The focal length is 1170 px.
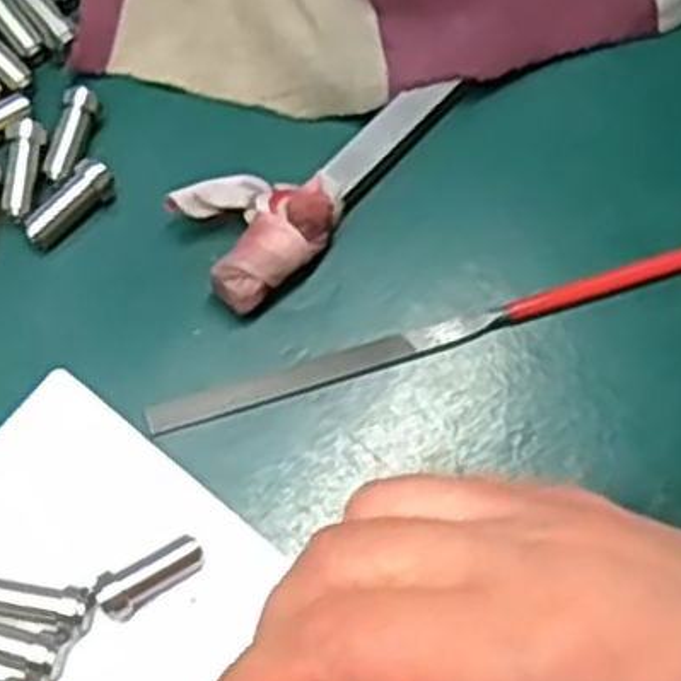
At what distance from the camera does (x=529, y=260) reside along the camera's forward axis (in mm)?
313

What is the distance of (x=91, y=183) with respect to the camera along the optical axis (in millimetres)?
306

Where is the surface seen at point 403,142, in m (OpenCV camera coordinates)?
(0.017, -0.053, 0.319)

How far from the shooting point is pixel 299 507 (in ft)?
0.94

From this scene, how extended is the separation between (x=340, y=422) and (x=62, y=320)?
7.7cm

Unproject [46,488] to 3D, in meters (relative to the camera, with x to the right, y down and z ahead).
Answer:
(-0.071, 0.036, 0.279)

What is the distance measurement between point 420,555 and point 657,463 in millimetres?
98

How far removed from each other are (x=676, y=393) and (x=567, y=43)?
0.10 meters

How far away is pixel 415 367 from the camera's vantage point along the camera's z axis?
30.1 centimetres

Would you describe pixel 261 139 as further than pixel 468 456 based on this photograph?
Yes

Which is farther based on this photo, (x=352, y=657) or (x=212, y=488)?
(x=212, y=488)

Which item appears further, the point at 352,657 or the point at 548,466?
the point at 548,466

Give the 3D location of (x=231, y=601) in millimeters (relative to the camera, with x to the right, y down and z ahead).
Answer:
(-26, 63, 275)

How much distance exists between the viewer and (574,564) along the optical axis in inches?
8.57

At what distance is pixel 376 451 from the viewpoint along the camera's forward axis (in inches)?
11.51

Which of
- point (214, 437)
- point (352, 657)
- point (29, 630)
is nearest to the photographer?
point (352, 657)

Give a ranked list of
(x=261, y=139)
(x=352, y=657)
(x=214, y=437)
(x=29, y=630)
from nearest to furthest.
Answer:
(x=352, y=657) < (x=29, y=630) < (x=214, y=437) < (x=261, y=139)

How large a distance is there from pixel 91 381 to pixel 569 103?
15.4cm

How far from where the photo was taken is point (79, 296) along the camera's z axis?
305 mm

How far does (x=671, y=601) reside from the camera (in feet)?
0.71

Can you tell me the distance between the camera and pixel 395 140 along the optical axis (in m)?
0.32

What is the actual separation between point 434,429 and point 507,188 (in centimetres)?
7.2

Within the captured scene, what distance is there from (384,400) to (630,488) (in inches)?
2.57
